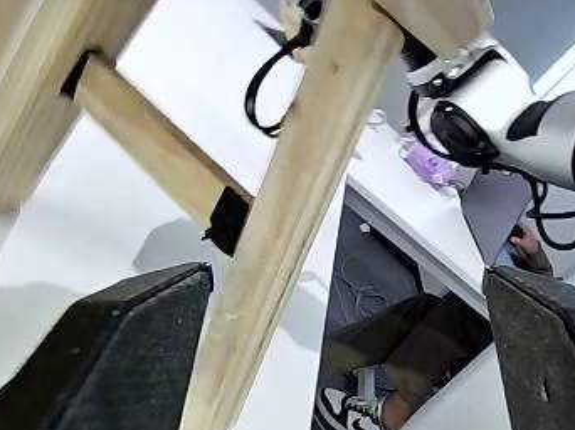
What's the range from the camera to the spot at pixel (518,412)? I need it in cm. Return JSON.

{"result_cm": 7.8}

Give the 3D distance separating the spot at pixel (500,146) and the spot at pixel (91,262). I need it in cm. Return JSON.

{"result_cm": 29.3}

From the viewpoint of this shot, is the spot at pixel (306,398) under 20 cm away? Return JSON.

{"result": false}

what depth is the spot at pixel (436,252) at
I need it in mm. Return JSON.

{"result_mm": 867}

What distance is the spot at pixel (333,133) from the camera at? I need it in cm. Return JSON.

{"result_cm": 20.2}

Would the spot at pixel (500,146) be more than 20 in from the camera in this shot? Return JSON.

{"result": false}

